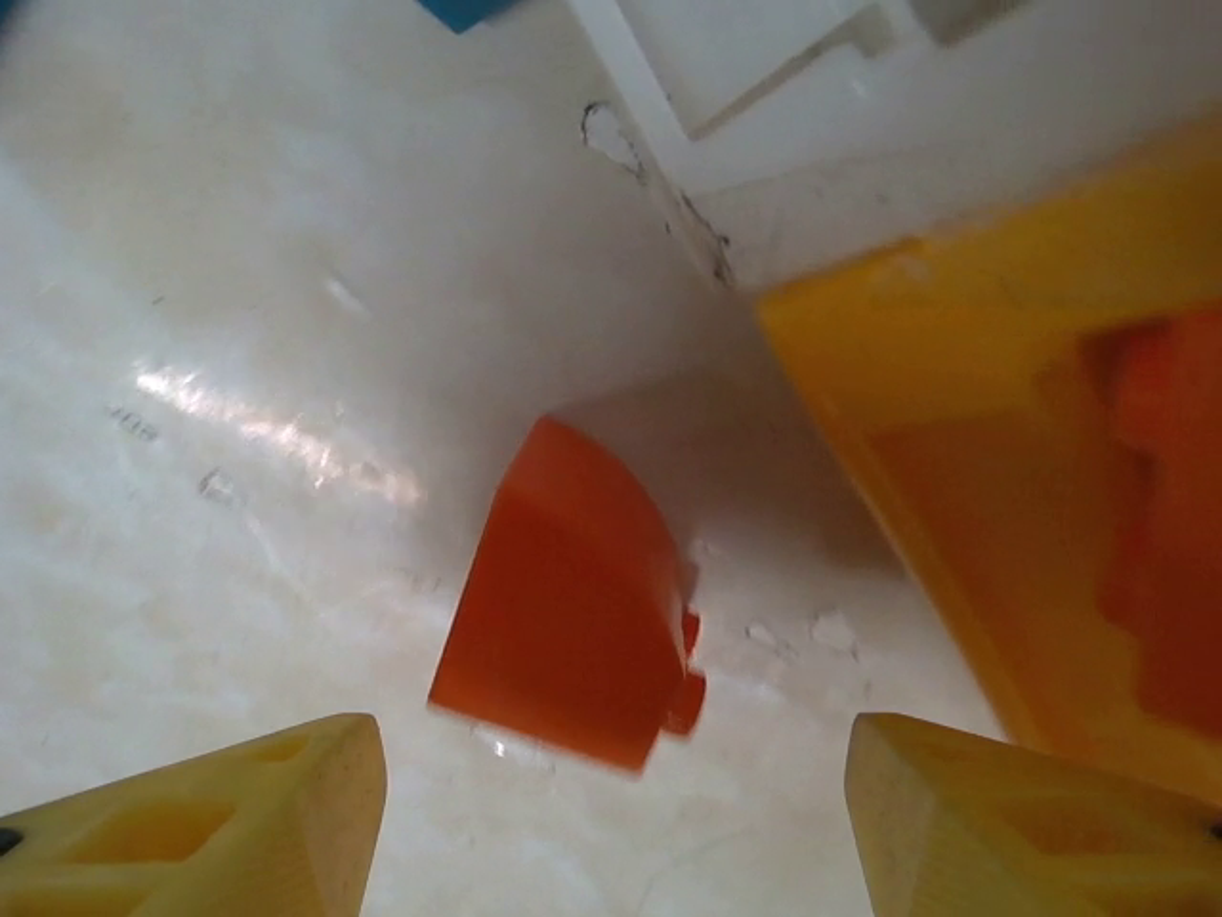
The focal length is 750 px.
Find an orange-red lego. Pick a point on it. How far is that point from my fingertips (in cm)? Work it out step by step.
Where the fingertips would meet: pixel (616, 750), depth ≈ 9.3 cm
Orange-red lego: pixel (566, 602), depth ≈ 8.7 cm
Forward = object depth - fingertip depth = 8.7 - 9.3 = -0.6 cm
Right of the fingertips ≈ -0.6 cm
Down from the fingertips ≈ -2.0 cm
Total distance = sqrt(forward^2 + right^2 + down^2) = sqrt((-0.6)^2 + (-0.6)^2 + (-2.0)^2) = 2.2 cm
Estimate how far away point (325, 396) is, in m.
0.114
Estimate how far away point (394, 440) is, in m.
0.116
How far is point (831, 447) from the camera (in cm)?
11.2
